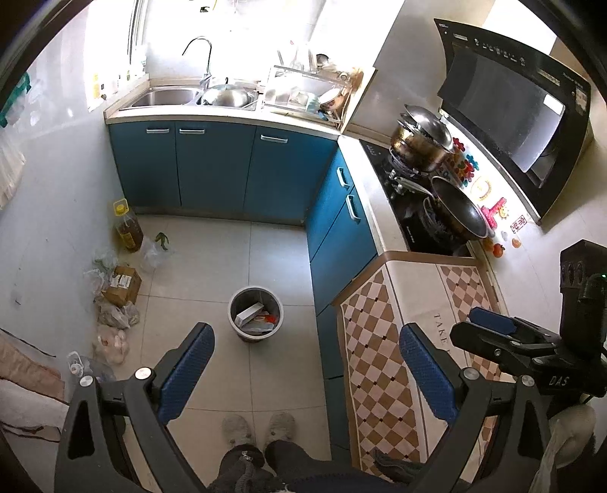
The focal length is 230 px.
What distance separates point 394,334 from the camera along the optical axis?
0.566 meters

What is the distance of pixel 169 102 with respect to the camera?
102.9cm

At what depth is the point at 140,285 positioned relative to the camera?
1.090 metres

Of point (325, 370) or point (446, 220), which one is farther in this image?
point (325, 370)

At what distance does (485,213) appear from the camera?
31.66 inches

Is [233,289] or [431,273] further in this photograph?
[233,289]

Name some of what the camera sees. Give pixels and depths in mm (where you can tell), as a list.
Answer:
- cardboard box [122,284]: 927 mm
- oil bottle [128,228]: 1050 mm
- grey round bin [254,336]: 1006 mm
- checkered cloth [379,364]: 588 mm
- white box [249,313]: 1012 mm
- clear bottle [82,366]

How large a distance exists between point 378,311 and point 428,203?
0.479 meters

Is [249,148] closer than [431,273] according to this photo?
No

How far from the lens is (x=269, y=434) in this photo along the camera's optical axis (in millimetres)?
865

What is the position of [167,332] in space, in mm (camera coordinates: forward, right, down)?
(1015, -728, 410)

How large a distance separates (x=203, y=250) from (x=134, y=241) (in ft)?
1.554

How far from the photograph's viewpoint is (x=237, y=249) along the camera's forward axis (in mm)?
1422

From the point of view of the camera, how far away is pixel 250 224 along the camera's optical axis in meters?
1.561

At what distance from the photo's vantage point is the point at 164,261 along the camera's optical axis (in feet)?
4.040

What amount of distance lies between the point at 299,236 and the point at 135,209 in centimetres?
123.5

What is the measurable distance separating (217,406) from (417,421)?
0.915m

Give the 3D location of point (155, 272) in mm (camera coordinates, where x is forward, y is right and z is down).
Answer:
(1173, -900, 103)
